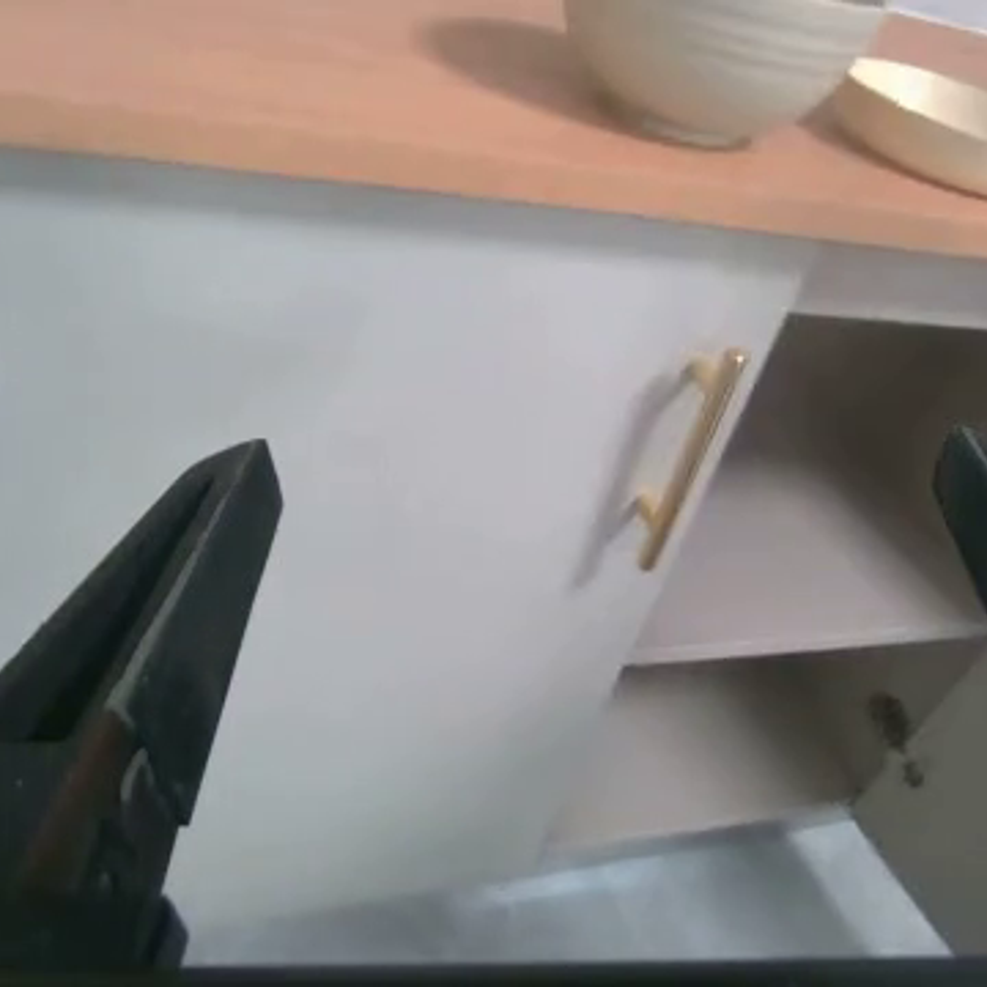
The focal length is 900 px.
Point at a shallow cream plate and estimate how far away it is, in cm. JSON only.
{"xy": [941, 141], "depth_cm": 38.6}
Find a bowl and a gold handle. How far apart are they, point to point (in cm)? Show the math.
Bowl: pixel (716, 69), depth: about 31.7 cm
Gold handle: pixel (716, 374), depth: about 39.2 cm
Gap across the image: about 9.9 cm
Depth gap = 39.2 - 31.7 = 7.5 cm
Straight-line distance = sqrt(gap across the image^2 + depth gap^2) = sqrt(9.9^2 + 7.5^2) = 12.4 cm
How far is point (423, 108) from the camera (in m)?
0.316
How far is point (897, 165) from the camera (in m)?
0.411
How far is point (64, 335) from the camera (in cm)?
31.2
